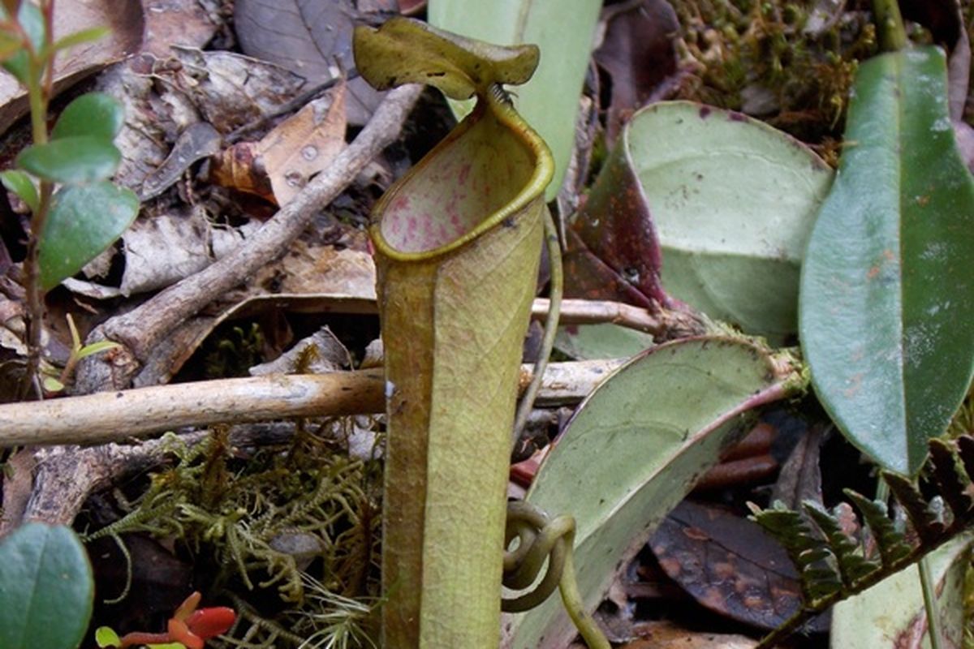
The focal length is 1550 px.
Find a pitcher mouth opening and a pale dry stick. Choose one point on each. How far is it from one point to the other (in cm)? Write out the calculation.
Pitcher mouth opening: pixel (463, 185), depth ≈ 39.2 cm
Pale dry stick: pixel (238, 261), depth ≈ 43.0 cm
Difference across the image ≈ 6.5 cm
Depth difference = 43.0 − 39.2 = 3.8 cm
Total distance = √(difference across the image² + depth difference²) = √(6.5² + 3.8²) = 7.5 cm
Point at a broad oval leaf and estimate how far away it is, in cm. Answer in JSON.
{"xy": [727, 210], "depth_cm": 49.2}
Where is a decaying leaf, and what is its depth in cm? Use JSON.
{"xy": [727, 565], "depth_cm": 43.7}
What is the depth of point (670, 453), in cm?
42.0
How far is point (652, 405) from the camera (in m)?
0.419
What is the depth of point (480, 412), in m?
0.357
